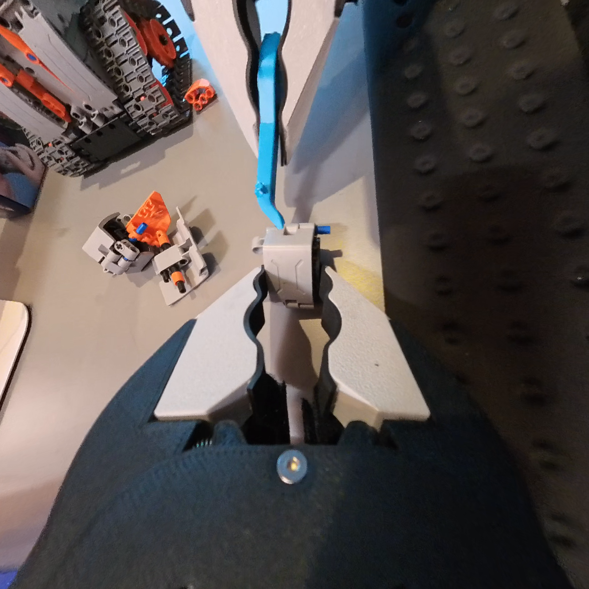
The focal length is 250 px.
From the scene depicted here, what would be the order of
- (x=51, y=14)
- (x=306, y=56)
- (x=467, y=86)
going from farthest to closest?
(x=51, y=14), (x=467, y=86), (x=306, y=56)

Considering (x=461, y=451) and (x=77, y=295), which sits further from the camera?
(x=77, y=295)

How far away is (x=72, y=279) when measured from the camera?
24.3 cm

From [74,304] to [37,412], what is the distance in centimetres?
9.5

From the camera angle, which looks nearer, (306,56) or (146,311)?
(306,56)

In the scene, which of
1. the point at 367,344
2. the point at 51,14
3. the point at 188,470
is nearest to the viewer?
the point at 188,470

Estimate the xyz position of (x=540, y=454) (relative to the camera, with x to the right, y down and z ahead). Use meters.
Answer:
(0.087, 0.057, 0.088)

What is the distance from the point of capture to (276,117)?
13.0 cm

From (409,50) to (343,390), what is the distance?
0.203m

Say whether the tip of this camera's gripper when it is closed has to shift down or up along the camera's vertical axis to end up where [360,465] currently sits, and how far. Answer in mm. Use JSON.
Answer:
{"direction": "down", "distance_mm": 50}

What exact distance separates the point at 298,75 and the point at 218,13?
0.130 ft

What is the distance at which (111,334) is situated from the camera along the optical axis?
206 millimetres

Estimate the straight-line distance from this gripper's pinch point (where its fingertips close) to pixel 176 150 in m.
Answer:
0.189

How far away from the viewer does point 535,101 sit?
11.8cm

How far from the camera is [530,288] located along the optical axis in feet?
0.330

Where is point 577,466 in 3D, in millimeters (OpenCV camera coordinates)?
(96, 58, 84)

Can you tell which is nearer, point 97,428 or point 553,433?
point 97,428

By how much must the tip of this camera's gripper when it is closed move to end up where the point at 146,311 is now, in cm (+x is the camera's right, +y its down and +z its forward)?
(-11.9, 2.9, 4.7)

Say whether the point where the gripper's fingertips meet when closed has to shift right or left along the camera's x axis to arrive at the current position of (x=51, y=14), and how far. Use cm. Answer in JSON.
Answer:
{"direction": "left", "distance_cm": 16.4}

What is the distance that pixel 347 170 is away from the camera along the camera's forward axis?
0.168 m

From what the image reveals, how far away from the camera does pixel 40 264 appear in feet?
0.883

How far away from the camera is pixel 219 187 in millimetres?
206

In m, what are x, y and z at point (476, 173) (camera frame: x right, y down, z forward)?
(0.088, -0.058, 0.119)

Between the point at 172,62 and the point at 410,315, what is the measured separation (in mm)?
347

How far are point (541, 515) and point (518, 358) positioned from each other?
52 millimetres

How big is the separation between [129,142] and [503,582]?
0.341 m

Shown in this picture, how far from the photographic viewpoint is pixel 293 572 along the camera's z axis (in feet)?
0.122
